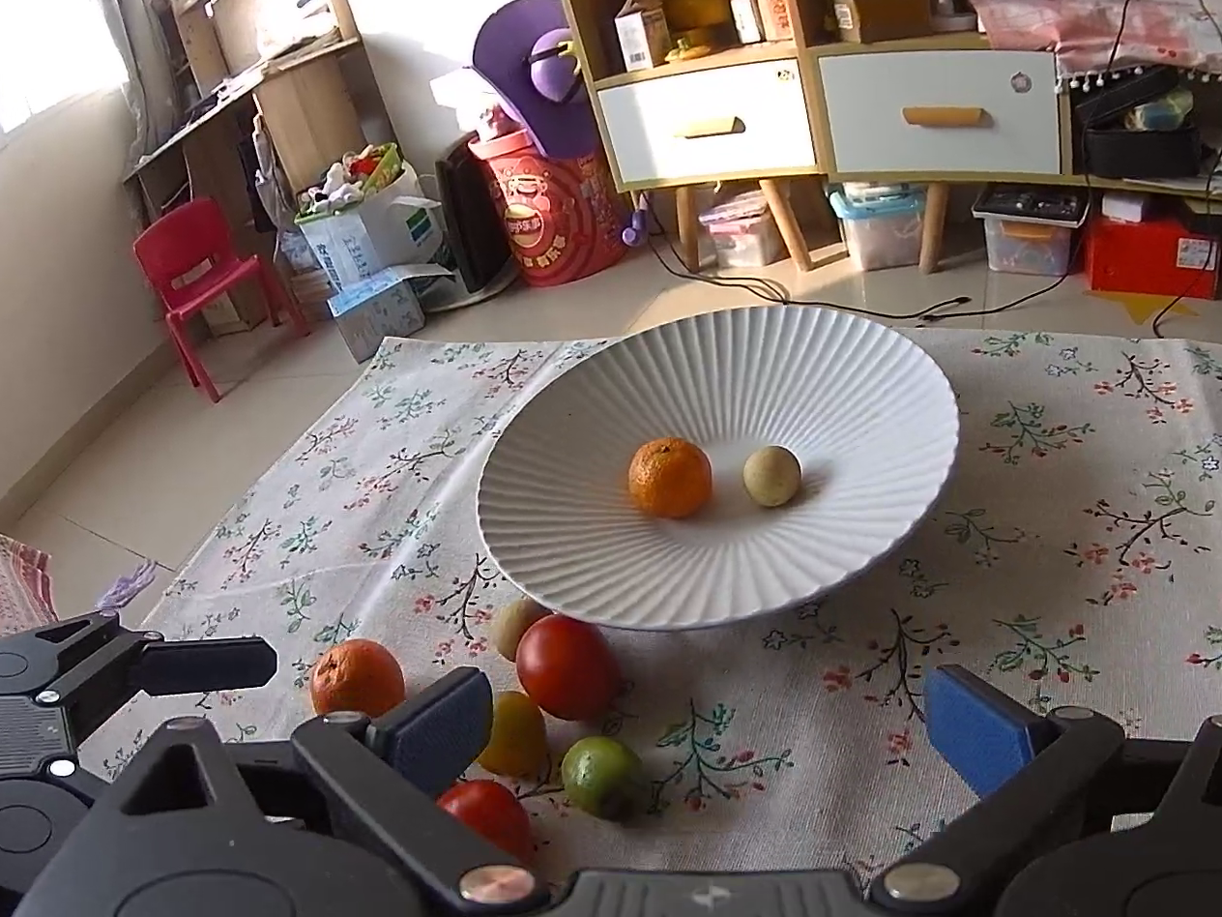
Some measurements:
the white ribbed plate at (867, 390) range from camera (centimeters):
31.8
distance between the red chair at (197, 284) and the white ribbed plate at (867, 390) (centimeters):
199.9
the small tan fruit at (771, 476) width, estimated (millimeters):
25
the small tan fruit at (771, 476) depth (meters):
0.297
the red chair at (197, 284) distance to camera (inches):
60.9
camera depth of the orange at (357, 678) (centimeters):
25.5
